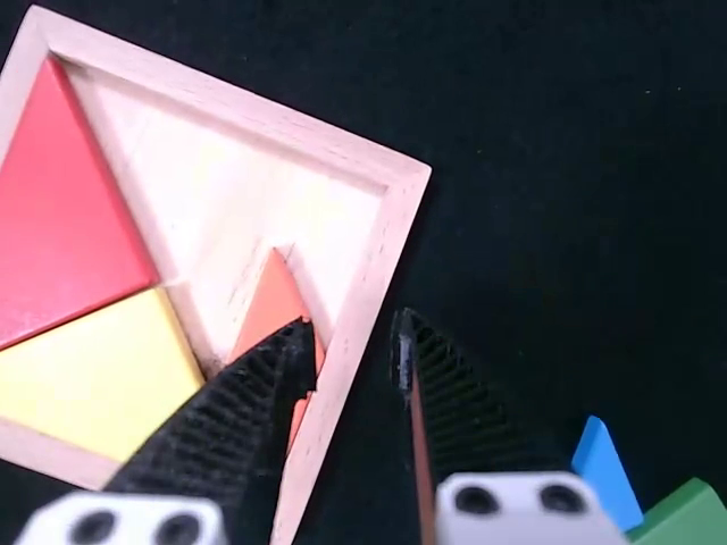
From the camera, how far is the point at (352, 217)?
0.159 m.
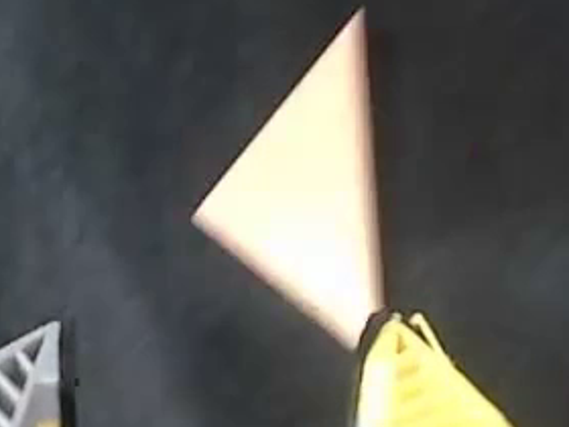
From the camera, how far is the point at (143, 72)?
0.136 m.
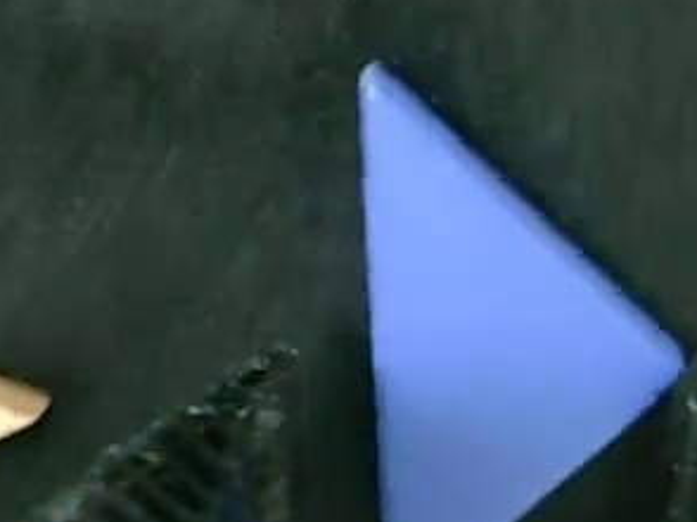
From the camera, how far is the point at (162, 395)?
0.137 m.
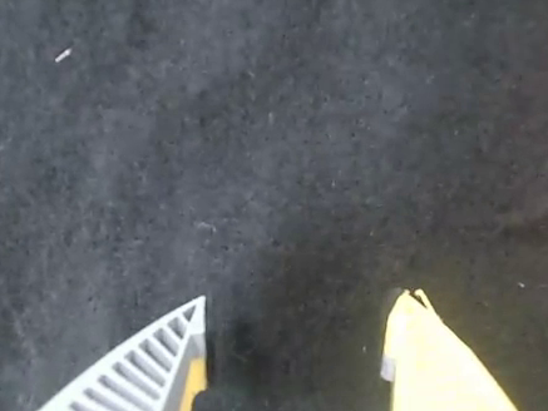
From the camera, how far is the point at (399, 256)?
0.134 m.
